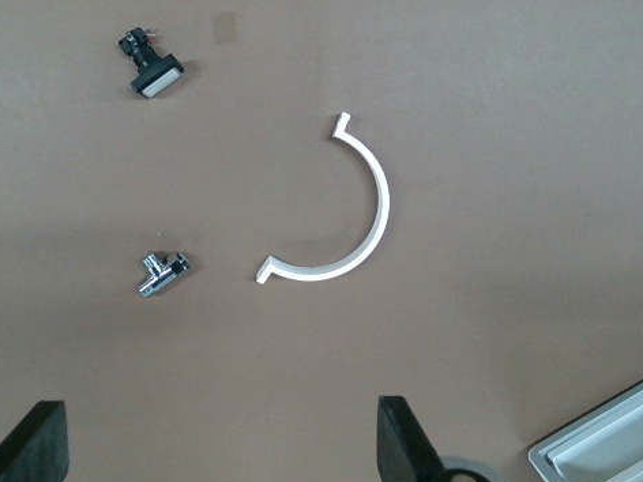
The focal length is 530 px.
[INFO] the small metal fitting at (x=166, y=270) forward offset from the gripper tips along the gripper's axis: 38.3 centimeters
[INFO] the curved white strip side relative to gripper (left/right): Right
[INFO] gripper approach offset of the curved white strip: 37.9 centimeters
